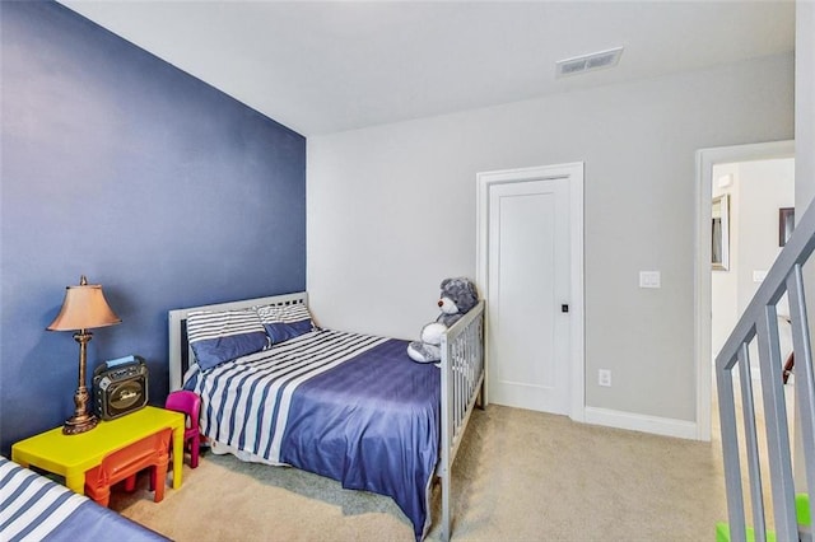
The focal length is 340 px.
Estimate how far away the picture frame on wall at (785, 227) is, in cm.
322.8
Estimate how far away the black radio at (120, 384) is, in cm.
187.0
